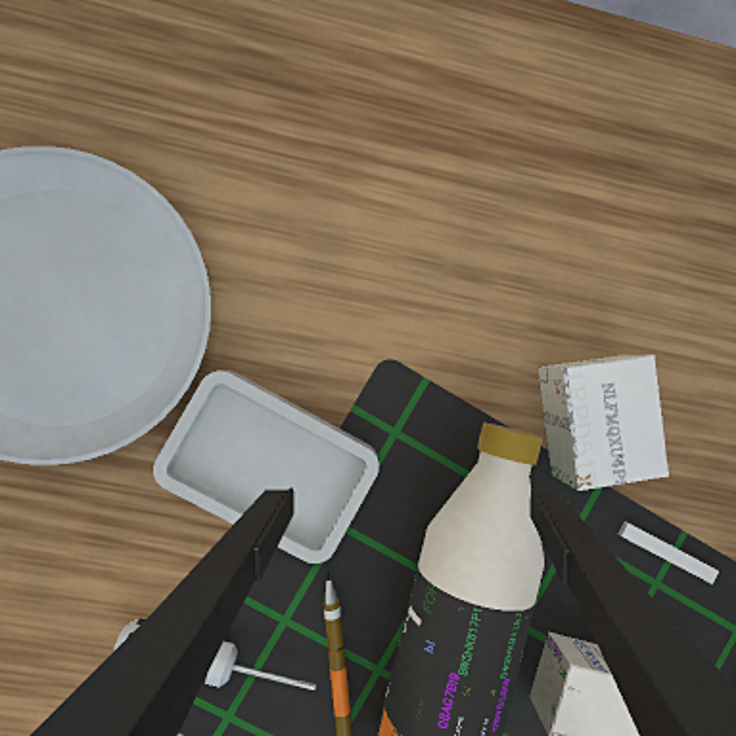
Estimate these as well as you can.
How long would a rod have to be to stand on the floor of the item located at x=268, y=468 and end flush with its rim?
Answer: 8 millimeters
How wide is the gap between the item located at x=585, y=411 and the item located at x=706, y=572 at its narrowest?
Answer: 33 millimeters
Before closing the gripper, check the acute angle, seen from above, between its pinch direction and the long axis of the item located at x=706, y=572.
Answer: 28°
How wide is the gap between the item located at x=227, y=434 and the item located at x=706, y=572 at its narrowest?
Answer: 143 millimeters
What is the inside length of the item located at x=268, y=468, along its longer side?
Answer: 88 millimeters
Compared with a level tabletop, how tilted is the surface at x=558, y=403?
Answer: 89°
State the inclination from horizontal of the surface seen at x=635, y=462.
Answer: 0°
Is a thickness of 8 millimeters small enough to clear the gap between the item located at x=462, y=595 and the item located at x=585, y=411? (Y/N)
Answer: Y
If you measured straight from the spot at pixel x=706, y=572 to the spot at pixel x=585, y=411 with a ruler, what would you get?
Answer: 134 millimeters
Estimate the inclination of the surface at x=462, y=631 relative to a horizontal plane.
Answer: 18°
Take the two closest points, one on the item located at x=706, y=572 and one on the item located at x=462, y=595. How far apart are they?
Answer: 59 millimeters
